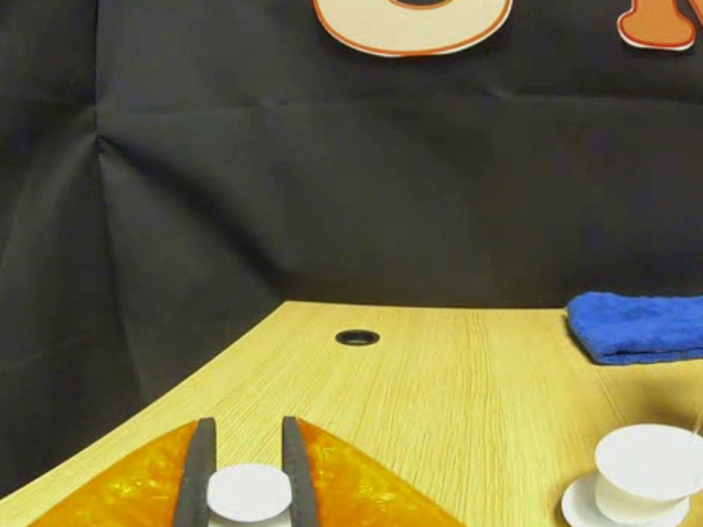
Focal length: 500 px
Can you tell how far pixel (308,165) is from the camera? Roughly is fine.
approx. 0.68 m
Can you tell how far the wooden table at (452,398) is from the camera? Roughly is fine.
approx. 0.45 m
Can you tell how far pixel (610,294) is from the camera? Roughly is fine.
approx. 0.63 m
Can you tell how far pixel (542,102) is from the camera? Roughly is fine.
approx. 0.58 m
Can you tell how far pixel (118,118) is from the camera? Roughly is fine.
approx. 0.66 m
